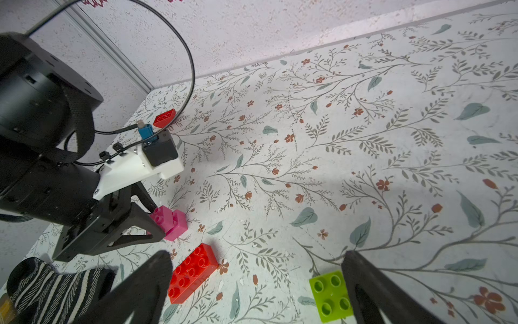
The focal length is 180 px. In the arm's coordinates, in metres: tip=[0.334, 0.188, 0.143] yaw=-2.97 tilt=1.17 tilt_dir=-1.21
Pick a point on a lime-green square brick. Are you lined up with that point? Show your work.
Lime-green square brick: at (331, 294)
Going straight down, the gripper lands at: (310, 287)
Error right in the image ≈ 0.022 m
Error up in the image ≈ -0.008 m
Image right, in the arm's axes = (cos(yaw), sin(yaw)) = (cos(-2.97), sin(-2.97)) = (-0.985, -0.171)
Image up, in the arm's axes = (-sin(yaw), cos(yaw)) = (0.171, -0.985)
Move = error right · image right + error up · image up = 0.022 · (-0.985, -0.171) + (-0.008) · (0.171, -0.985) = (-0.023, 0.004) m
Target = tip + move = (0.334, 0.188) + (-0.023, 0.004) = (0.311, 0.192) m
Length of the move = √((-0.023)² + 0.004²) = 0.023 m
Lined up (within 0.02 m)? 0.023 ≥ 0.02, so no
